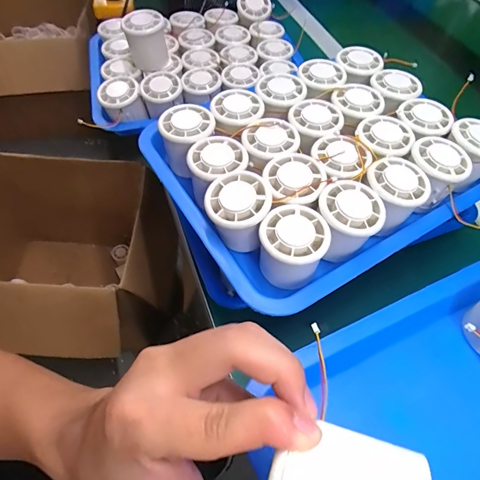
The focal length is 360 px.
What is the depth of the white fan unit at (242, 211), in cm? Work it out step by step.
Opposite edges: (240, 170), (240, 252)
Real size ≈ 7.4 cm
Apparent size = 252 − 170 = 82 px
Distance from the camera = focal length × real size ÷ apparent size = 360 × 7.4 ÷ 82 = 32.5 cm
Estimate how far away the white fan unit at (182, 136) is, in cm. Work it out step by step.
Opposite edges: (186, 104), (186, 178)
Real size ≈ 8.0 cm
Apparent size = 178 − 104 = 74 px
Distance from the camera = focal length × real size ÷ apparent size = 360 × 8.0 ÷ 74 = 38.9 cm
